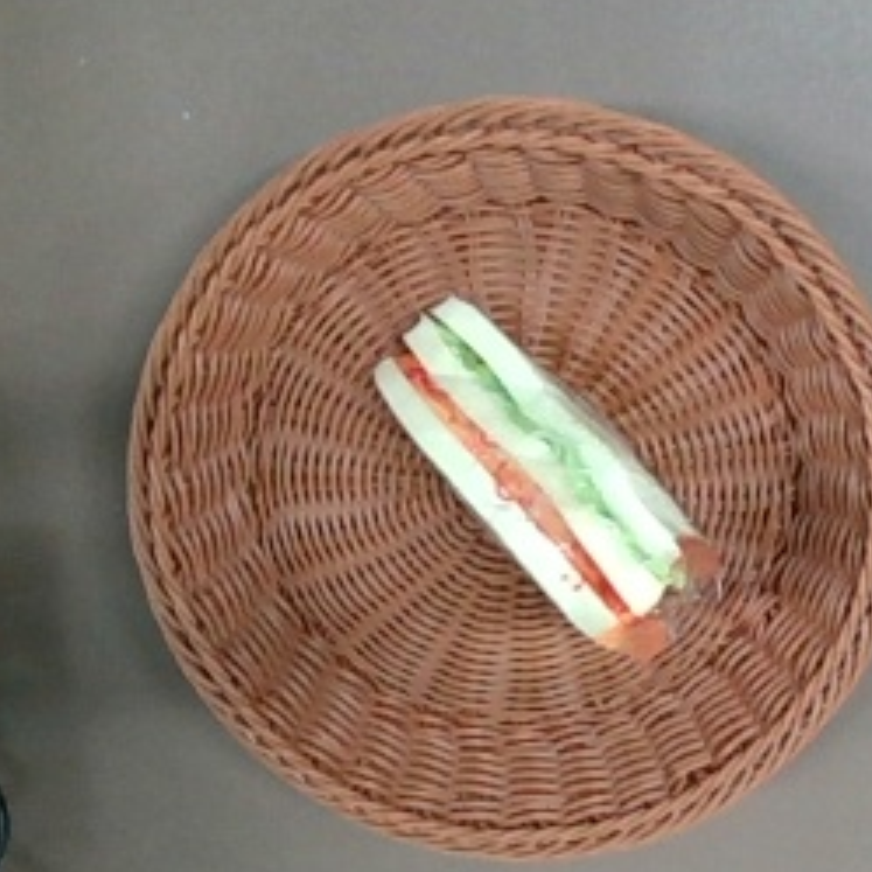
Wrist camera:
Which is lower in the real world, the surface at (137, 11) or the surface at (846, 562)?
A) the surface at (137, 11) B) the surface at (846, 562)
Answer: A
